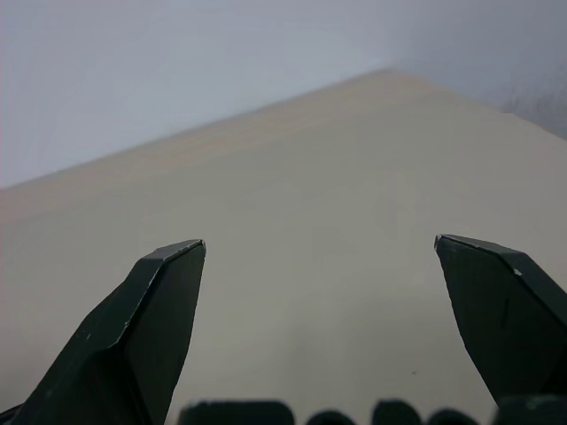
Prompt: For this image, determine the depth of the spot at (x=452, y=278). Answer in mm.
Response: 95 mm.

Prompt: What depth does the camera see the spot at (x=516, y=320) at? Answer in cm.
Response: 7.0 cm.

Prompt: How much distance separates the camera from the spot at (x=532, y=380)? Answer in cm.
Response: 6.6 cm.

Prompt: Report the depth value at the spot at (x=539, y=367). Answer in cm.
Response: 6.5 cm.

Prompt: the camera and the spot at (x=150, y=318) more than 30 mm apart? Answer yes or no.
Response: Yes.

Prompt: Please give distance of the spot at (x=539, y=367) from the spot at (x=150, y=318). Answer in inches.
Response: 2.9 in.

